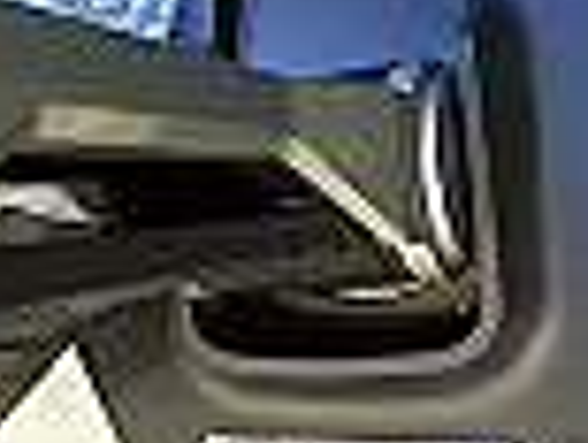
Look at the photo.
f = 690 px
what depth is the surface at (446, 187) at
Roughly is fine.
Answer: 13 in
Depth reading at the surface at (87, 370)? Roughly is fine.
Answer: 21 in
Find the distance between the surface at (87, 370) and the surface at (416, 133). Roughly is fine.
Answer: 12 in
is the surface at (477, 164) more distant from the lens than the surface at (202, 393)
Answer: no
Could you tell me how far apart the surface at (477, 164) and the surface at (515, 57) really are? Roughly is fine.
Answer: 3 in
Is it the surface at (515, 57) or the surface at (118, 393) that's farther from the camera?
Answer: the surface at (118, 393)
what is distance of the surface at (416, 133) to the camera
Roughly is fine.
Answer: 13 in
